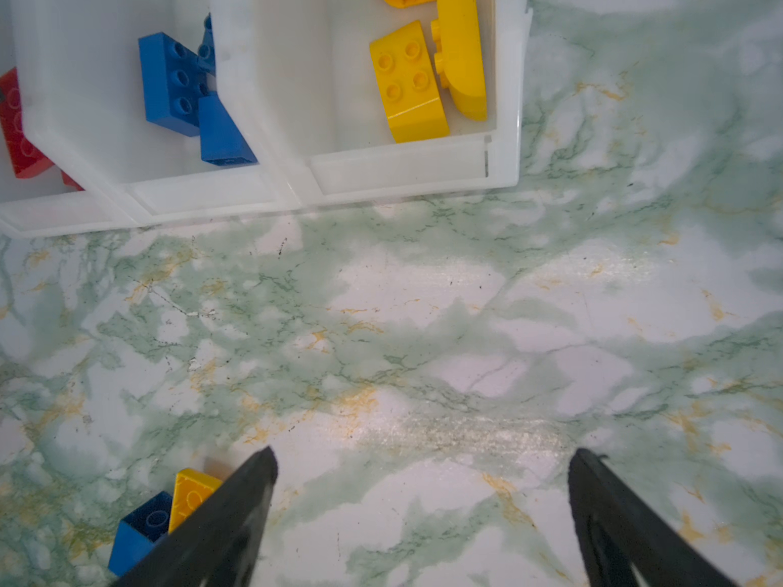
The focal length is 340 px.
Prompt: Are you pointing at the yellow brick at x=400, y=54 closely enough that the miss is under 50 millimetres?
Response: No

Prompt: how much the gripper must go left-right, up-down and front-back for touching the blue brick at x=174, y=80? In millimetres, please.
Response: Left 149 millimetres, up 94 millimetres and forward 181 millimetres

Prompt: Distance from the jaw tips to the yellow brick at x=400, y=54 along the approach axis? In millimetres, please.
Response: 160 millimetres

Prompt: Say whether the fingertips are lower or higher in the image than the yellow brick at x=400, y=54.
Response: Lower

